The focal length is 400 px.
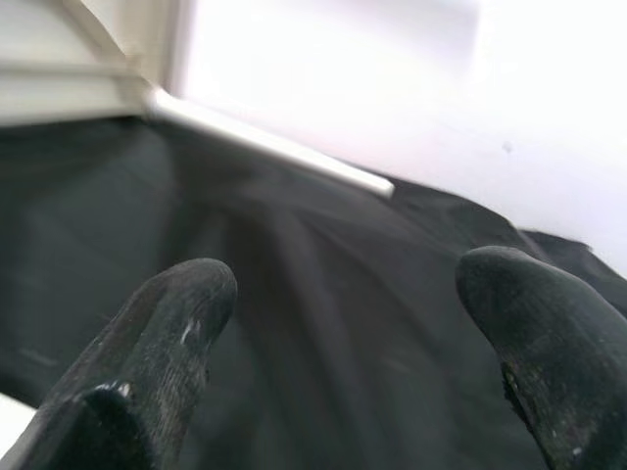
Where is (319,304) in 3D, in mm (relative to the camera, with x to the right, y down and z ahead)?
(4, 44, 235)

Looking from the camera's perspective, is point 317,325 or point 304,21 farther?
point 304,21

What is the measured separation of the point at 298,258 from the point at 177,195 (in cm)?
12.5

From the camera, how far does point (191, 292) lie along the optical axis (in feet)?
0.253

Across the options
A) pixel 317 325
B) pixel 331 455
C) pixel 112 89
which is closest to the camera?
pixel 331 455

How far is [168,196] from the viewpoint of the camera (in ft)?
1.069

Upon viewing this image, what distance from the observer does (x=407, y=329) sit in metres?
0.235

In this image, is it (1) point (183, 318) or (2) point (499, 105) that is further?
(2) point (499, 105)

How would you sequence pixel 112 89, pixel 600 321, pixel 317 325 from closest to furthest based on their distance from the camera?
pixel 600 321
pixel 317 325
pixel 112 89

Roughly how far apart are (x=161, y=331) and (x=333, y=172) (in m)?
0.478

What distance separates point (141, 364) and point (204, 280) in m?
0.026

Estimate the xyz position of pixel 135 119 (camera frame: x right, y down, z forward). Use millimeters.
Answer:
(-245, -151, 550)

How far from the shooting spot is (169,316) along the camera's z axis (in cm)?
6.9

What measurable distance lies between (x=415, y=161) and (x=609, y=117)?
25.9cm

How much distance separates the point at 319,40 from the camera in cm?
56.8

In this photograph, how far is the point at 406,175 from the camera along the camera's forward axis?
1.993 feet

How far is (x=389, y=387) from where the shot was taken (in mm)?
188

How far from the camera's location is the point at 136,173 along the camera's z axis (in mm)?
357

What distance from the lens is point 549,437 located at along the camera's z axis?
6.6 centimetres

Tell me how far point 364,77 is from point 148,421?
0.581 metres

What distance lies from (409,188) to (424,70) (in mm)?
167

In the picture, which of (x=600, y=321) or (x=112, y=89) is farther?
(x=112, y=89)

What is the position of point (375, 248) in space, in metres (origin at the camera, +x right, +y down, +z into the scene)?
(0.052, 0.016, 0.324)
